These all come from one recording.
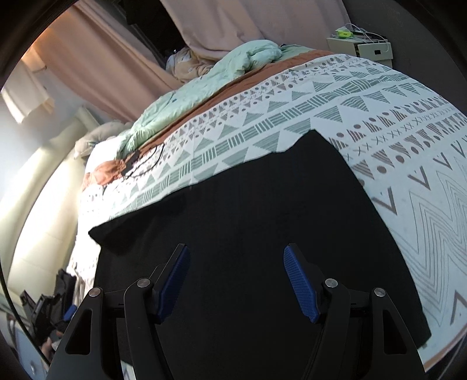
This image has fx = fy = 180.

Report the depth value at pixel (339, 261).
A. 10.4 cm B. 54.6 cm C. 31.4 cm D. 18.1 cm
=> D
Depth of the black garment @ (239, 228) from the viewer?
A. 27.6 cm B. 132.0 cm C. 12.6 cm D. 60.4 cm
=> A
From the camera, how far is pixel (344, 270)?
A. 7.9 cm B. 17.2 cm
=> B
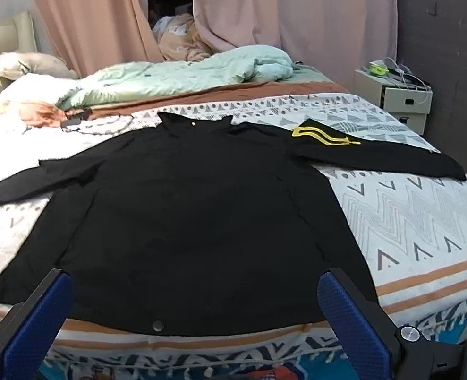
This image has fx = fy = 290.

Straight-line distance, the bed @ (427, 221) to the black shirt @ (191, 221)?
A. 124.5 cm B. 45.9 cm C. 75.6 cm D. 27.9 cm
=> B
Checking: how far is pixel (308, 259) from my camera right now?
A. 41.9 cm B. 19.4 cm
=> A
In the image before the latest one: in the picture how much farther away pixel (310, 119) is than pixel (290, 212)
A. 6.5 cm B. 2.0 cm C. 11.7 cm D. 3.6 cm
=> C
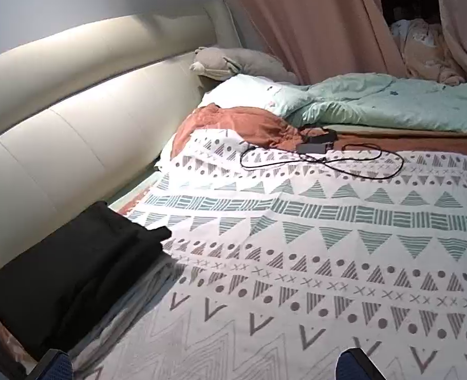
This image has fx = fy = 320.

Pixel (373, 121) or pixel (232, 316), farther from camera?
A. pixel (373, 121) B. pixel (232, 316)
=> A
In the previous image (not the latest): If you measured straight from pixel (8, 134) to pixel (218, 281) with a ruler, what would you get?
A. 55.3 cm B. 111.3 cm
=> B
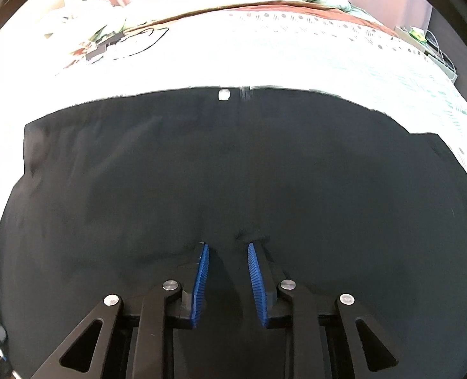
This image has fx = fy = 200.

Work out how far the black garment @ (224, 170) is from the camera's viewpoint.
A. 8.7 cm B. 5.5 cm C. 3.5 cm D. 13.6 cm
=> D
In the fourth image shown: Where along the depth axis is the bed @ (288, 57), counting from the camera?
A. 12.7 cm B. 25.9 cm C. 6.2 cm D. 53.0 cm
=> B
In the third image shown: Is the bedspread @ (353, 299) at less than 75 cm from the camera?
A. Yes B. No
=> A
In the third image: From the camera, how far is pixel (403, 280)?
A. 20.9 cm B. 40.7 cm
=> B
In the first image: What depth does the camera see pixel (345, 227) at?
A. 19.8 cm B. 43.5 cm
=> A
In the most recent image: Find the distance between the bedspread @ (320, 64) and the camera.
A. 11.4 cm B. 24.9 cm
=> B
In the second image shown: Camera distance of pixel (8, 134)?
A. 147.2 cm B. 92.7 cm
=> B
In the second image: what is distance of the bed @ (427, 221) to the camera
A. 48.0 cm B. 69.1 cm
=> A
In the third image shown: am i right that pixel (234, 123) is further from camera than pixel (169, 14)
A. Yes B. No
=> B
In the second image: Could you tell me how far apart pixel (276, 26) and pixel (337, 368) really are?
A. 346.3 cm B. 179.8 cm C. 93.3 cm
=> B
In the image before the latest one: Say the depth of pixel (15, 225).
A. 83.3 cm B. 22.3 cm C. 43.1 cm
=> A
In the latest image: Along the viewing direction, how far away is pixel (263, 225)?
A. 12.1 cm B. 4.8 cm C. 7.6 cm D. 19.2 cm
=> A
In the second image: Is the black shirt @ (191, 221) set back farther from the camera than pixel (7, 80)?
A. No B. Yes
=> A
